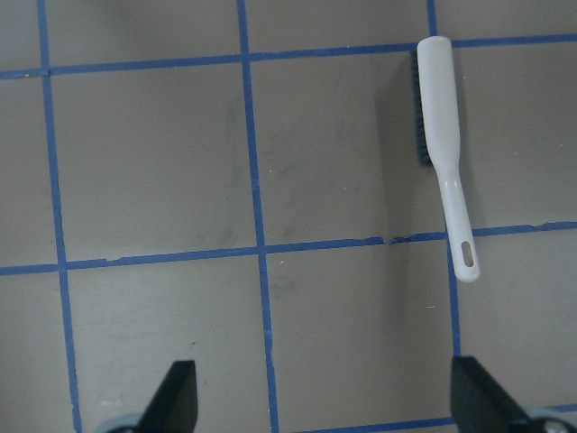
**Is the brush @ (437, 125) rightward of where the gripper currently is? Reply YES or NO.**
YES.

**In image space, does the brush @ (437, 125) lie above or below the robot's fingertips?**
Above.

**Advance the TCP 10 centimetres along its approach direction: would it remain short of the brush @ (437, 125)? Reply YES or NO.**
YES.

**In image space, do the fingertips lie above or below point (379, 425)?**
Above.

